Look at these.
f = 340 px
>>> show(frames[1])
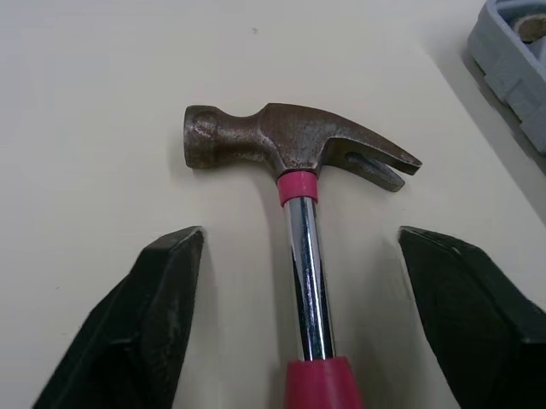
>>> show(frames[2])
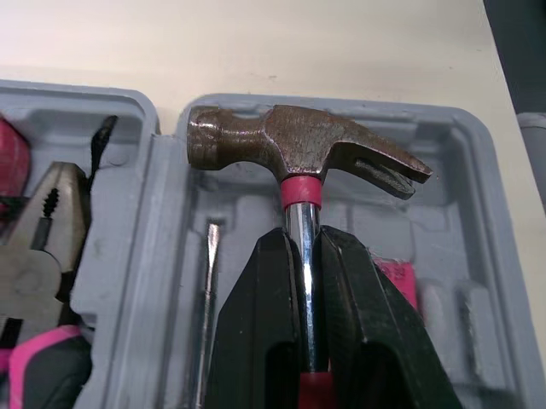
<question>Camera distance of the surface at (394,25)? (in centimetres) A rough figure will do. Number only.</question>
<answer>18</answer>
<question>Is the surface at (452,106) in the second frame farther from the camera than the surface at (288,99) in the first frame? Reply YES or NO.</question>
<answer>YES.</answer>
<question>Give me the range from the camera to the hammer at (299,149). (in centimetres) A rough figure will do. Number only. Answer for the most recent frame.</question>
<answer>10</answer>
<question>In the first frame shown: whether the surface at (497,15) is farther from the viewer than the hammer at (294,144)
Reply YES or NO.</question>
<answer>YES.</answer>
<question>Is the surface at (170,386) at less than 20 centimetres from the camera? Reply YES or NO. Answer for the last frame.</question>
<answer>YES.</answer>
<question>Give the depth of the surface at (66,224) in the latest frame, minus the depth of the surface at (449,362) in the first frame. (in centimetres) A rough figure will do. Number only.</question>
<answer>4</answer>
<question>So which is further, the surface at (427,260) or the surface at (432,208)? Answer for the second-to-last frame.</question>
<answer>surface at (432,208)</answer>
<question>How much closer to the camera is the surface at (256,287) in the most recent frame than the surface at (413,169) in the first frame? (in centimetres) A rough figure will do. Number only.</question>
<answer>4</answer>
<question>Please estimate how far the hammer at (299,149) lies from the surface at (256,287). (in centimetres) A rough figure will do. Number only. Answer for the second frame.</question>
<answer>5</answer>
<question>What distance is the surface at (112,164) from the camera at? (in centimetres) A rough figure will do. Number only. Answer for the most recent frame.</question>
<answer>12</answer>
